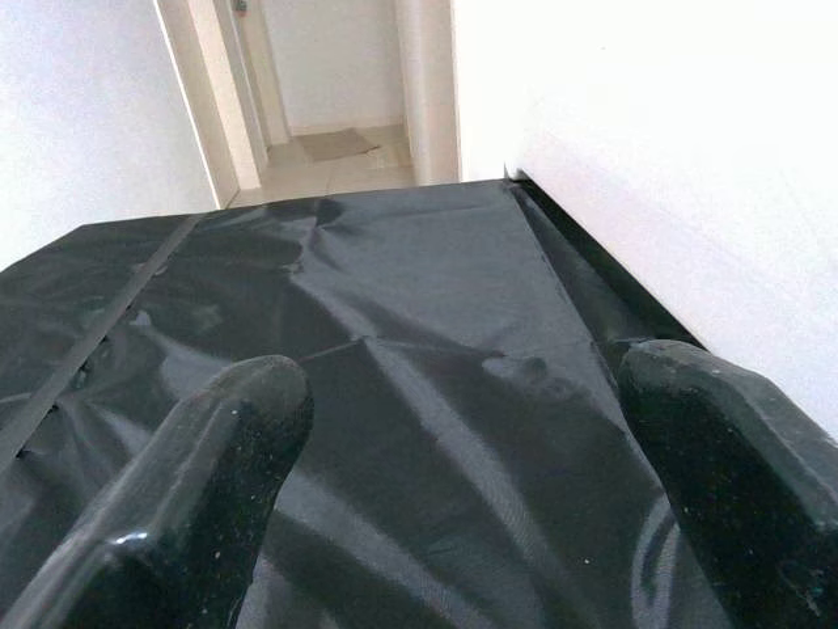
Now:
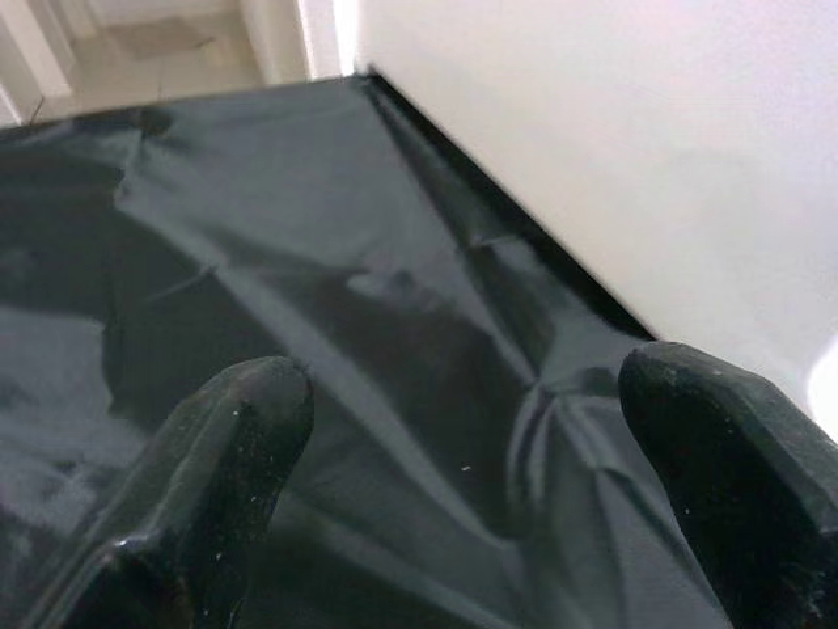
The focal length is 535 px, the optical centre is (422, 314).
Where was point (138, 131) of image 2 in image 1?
[314, 218]
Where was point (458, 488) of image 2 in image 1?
[577, 580]
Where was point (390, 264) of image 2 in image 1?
[525, 350]
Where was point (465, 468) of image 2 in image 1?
[586, 561]
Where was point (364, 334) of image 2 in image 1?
[494, 413]
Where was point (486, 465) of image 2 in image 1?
[608, 563]
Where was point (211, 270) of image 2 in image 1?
[362, 339]
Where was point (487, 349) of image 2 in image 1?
[618, 444]
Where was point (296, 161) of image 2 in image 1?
[445, 251]
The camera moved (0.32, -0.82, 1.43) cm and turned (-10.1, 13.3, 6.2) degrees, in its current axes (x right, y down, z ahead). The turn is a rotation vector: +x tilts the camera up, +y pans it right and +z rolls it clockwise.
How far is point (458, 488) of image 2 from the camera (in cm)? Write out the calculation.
Match in image 1: (577, 580)
Lens distortion: small
Corrected for the turn = (577, 580) rotated by (10.1, -13.3, -6.2) degrees = (463, 453)
Parallax in y = 453 - 488 = -35 px
Pixels from centre = 453 - 314 = 139 px
Depth = (focal length * move down - pixels from centre * move ahead) / parallax = (535 * (-0.82) - 139 * 1.43) / (-35) = (-438.7 - 198.77) / (-35) = -637.47 / (-35) = 18.2 cm
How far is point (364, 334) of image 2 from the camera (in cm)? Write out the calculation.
Match in image 1: (494, 413)
Lens distortion: small
Corrected for the turn = (494, 413) rotated by (10.1, -13.3, -6.2) degrees = (374, 316)
Parallax in y = 316 - 334 = -18 px
Pixels from centre = 316 - 314 = 2 px
Depth = (focal length * move down - pixels from centre * move ahead) / parallax = (535 * (-0.82) - 2 * 1.43) / (-18) = (-438.7 - 2.86) / (-18) = -441.56 / (-18) = 24.5 cm
